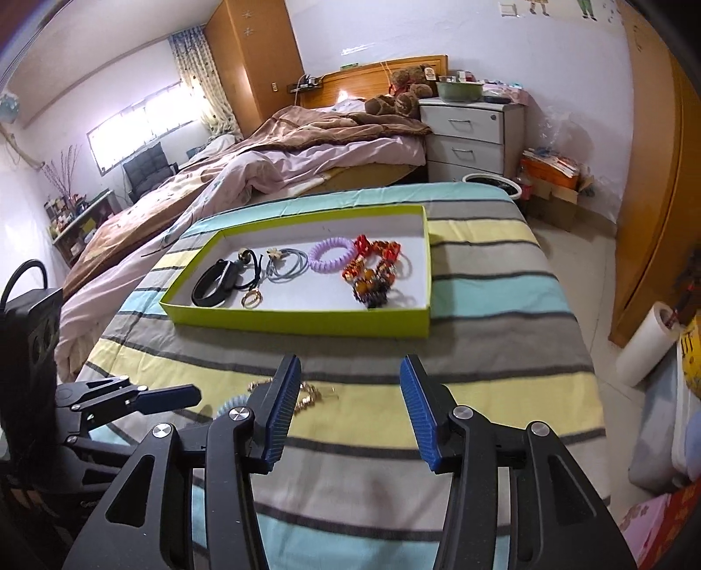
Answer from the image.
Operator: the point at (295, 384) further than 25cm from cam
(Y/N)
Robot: N
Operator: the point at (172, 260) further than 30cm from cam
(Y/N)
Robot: Y
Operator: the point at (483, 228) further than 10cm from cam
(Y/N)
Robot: Y
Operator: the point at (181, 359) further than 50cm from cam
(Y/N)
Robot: N
